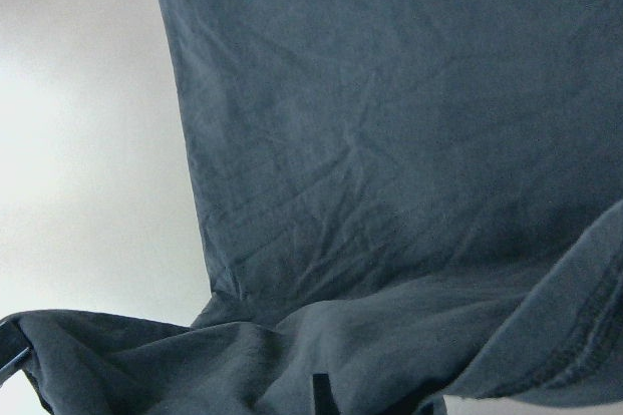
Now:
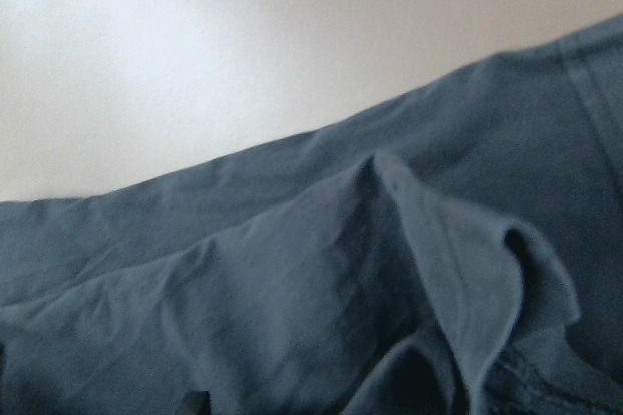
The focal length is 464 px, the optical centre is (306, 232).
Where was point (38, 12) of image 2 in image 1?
out of view
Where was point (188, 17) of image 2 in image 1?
out of view
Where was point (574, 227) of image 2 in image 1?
out of view
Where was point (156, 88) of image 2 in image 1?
out of view
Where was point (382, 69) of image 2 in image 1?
out of view
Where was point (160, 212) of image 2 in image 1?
out of view
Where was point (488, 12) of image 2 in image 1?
out of view
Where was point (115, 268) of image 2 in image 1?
out of view
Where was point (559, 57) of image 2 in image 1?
out of view
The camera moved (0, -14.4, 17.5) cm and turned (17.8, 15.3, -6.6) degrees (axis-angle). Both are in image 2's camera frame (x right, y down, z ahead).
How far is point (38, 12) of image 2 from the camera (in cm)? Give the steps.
Match in image 1: out of view, so can't triangulate
Estimated depth ≈ 32.6 cm
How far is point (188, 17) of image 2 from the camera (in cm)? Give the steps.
Match in image 1: out of view, so can't triangulate
Estimated depth ≈ 26.7 cm
